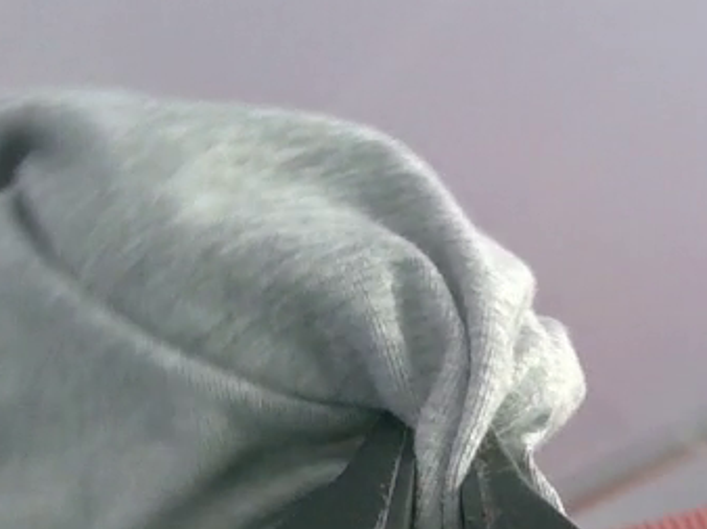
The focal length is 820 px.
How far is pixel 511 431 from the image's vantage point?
125 mm

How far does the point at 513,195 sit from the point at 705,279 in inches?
6.62

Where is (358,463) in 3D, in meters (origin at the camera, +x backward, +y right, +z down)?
(-0.112, 0.001, 0.027)

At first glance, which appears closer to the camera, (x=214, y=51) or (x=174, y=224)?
(x=174, y=224)

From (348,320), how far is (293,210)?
0.084ft

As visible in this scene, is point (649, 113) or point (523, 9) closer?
point (523, 9)

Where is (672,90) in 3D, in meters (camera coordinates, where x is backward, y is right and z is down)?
(-0.509, 0.202, -0.110)

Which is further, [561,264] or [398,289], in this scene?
[561,264]

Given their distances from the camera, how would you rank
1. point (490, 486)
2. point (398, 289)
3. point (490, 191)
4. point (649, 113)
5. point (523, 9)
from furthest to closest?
point (490, 191), point (649, 113), point (523, 9), point (398, 289), point (490, 486)

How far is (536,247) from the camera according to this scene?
0.59 meters

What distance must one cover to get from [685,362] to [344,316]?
606mm

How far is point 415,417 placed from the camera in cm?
11.8

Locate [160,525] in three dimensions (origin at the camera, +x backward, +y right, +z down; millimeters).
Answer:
(-134, -31, 42)

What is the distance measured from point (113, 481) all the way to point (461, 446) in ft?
0.21

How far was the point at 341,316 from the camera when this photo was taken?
0.407 feet

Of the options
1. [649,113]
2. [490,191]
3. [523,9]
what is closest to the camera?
[523,9]

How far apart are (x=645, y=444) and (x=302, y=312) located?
1.249 feet

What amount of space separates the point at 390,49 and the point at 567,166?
0.472 ft

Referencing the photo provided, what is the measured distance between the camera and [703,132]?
52.5 centimetres

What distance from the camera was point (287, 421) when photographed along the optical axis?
12.7 cm

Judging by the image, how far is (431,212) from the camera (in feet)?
0.45

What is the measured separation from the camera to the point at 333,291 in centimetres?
12.6

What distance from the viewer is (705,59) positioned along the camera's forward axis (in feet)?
1.62
